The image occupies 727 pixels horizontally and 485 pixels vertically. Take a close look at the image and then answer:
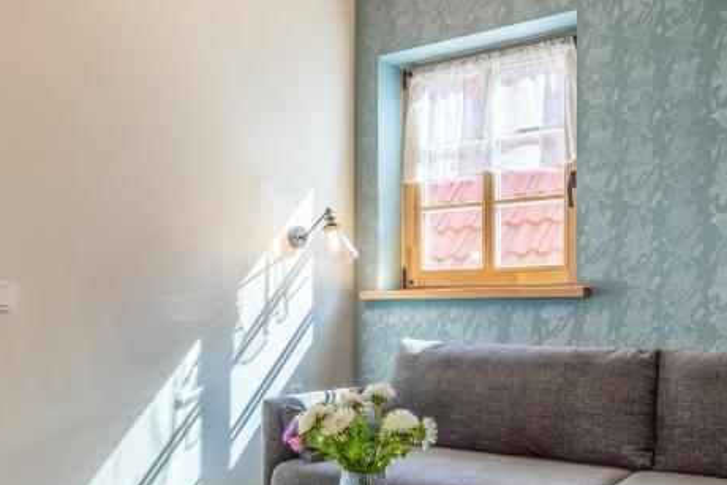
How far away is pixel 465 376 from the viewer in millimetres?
3332

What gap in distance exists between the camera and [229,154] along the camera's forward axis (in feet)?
11.1

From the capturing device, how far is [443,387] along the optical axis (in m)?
3.35

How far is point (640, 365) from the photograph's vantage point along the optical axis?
10.1 ft

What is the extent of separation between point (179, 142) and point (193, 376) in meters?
0.90

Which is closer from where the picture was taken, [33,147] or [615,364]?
[33,147]

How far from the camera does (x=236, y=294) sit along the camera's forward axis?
3382 millimetres

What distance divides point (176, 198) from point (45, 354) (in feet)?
2.67

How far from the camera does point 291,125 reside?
3733mm

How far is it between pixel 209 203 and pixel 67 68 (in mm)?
797

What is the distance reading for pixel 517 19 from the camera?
3764 mm

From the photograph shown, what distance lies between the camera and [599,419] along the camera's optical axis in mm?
3047

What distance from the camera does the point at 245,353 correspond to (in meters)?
3.43

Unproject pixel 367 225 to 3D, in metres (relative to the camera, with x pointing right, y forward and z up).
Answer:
(0.00, 4.15, 0.08)

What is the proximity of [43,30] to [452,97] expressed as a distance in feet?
6.72

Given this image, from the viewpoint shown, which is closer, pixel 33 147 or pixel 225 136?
pixel 33 147

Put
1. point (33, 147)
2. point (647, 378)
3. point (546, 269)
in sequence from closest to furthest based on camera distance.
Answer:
1. point (33, 147)
2. point (647, 378)
3. point (546, 269)

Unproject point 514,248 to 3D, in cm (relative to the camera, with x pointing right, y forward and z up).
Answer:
(66, 387, -3)

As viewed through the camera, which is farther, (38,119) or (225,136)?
(225,136)

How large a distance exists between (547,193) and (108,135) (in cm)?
193

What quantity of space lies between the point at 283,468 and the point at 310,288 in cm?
112

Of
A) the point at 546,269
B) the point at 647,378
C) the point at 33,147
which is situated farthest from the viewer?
the point at 546,269

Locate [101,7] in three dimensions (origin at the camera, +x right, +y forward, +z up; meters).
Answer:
(-0.92, 2.85, 0.82)
